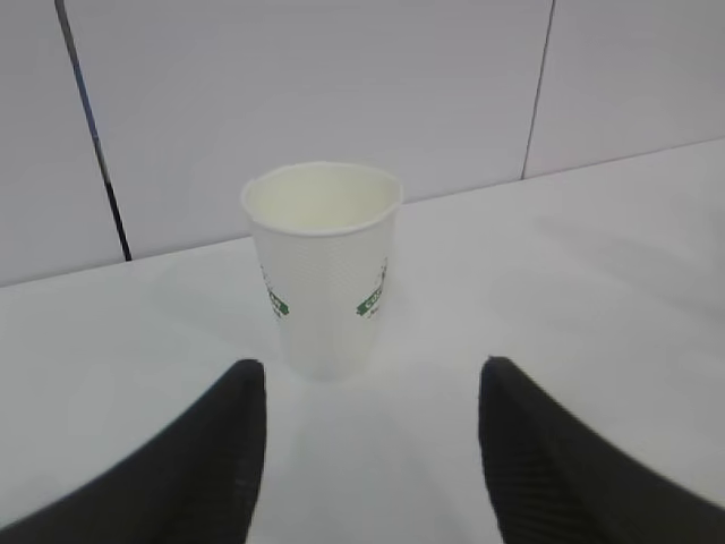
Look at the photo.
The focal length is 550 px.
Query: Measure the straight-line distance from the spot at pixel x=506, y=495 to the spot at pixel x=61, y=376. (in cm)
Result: Approximately 35.5 cm.
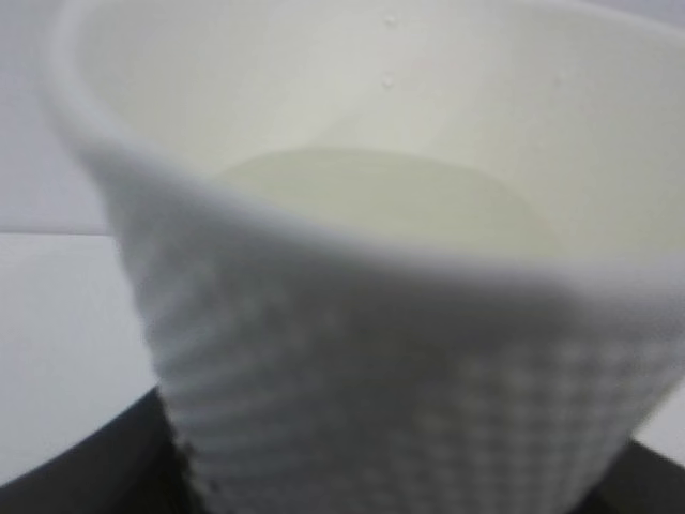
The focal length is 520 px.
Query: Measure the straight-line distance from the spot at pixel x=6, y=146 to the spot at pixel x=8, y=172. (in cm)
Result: Approximately 1.5 cm.
